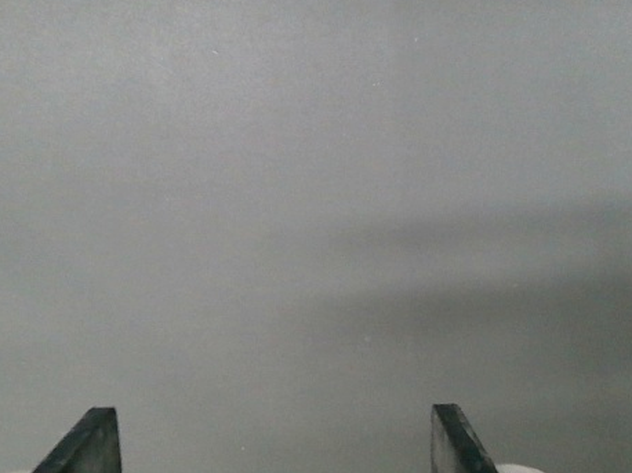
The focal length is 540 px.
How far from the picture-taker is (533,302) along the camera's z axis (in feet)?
1.767

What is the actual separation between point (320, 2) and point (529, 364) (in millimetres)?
412

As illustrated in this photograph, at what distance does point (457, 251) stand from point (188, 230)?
0.263 m

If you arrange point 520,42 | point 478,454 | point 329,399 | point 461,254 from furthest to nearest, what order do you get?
point 329,399 → point 461,254 → point 520,42 → point 478,454

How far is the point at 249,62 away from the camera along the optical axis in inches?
19.01

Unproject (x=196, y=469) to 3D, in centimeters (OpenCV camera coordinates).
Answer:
(-13.1, 25.6, 58.1)

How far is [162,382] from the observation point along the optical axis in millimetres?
556

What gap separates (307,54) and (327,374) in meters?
0.317

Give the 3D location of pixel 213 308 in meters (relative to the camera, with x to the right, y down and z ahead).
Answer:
(-0.104, 0.072, 0.537)

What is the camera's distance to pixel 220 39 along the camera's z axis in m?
0.478

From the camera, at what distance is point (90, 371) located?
1.812ft

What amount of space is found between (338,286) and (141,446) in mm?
279

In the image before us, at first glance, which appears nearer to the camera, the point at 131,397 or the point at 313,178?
the point at 313,178

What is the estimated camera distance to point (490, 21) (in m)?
0.477

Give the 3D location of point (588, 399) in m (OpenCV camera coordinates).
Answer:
(0.288, 0.172, 0.564)

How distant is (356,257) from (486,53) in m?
0.222

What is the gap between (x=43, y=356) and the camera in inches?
21.57

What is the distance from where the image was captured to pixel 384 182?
1.670 ft

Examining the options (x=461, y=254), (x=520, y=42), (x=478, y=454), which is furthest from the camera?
(x=461, y=254)

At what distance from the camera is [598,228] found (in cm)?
52.2

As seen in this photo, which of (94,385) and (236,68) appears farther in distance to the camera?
(94,385)

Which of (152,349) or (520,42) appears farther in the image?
(152,349)

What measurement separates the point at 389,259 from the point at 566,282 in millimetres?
179
